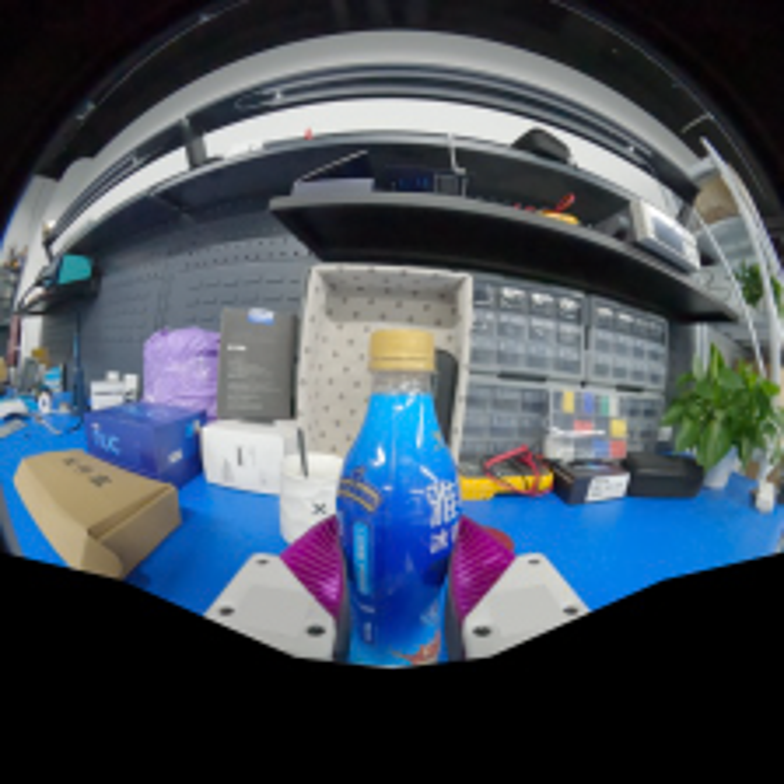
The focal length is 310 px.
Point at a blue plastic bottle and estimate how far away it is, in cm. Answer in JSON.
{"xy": [397, 495], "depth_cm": 9.6}
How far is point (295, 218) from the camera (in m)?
0.450
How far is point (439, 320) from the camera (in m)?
0.524
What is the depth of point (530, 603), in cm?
6.4
